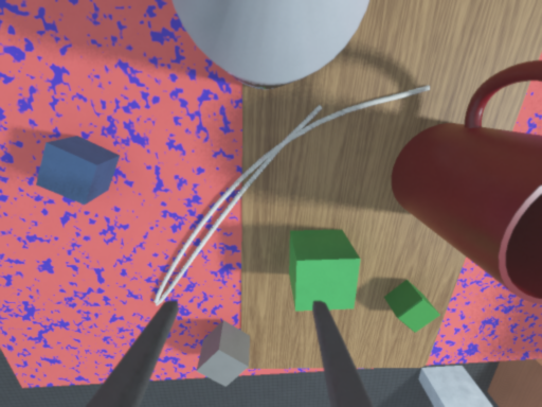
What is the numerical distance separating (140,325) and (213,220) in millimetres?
142

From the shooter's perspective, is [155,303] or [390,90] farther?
[155,303]

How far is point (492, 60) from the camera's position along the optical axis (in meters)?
0.193

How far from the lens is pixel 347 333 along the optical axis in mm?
286

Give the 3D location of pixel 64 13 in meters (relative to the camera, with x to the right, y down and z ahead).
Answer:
(-0.134, -0.123, 0.173)

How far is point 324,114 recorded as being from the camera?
0.202 metres

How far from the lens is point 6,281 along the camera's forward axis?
0.808 ft

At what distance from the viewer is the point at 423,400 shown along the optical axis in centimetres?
176.4

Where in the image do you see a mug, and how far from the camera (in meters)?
[481,188], 0.136 meters

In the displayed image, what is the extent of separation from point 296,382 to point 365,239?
1.763 metres

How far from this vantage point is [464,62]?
0.193 meters

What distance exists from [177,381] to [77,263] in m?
1.733

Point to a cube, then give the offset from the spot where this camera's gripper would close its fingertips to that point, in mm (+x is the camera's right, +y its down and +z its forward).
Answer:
(323, 269), offset (49, 7, 88)

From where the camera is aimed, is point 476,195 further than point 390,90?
No

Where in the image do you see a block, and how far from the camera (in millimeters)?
(76,169), 179 millimeters

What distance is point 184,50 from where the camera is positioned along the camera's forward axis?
184 millimetres

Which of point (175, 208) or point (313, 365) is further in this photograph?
point (313, 365)

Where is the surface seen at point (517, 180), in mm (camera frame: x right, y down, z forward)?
(111, -10, 121)

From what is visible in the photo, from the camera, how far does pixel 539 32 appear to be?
0.188 metres

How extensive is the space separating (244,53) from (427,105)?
17.4 cm
